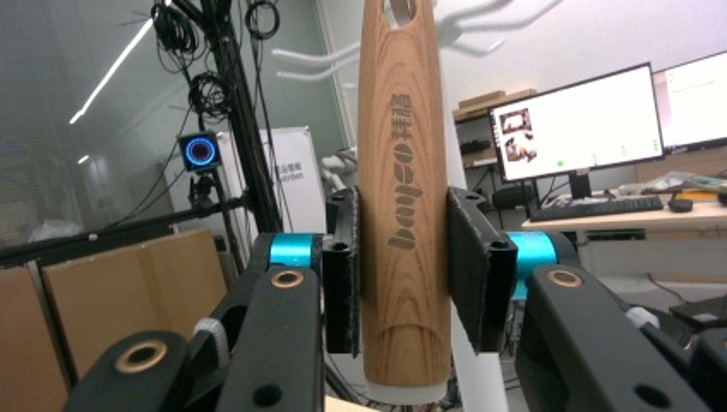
Operator: How far off is pixel <81, 43> from pixel <249, 84>? I need it in feet. No need to be exact.
Robot: 5 feet or so.
Operator: Pick the farther one: pixel <720, 136> or pixel <408, 292>.
Robot: That would be pixel <720, 136>.
Operator: If you stretched a string from pixel <534, 290> straight to pixel <78, 21>, how long would it be? I need it in feet. No need to be exact.
Robot: Estimated: 10 feet.
Operator: depth of pixel <78, 21> relative to pixel <122, 230>, how much more
I need it in feet. No need to be exact.
Robot: Looks like 3 feet.
Operator: Looking at this photo, what's the depth of pixel <249, 84>? I need it in feet. No need to be exact.
Robot: It's 5 feet away.
Operator: Please compute the straight-line distance between pixel <408, 292> and pixel <122, 230>. I need it in feet. No need to be exact.
Robot: About 4 feet, straight-line.
Operator: Compare the depth of pixel <81, 43> and pixel <534, 290>. Which is farther?
Robot: Pixel <81, 43> sits farther back.
